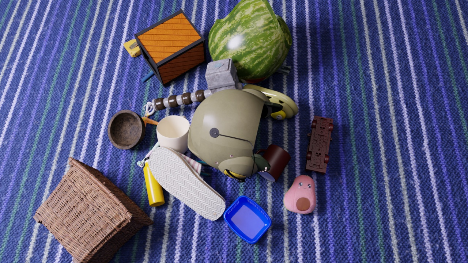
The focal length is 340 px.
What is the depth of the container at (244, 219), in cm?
91.1
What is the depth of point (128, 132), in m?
1.01
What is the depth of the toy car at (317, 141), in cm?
98.3
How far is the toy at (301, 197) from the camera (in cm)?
93.5
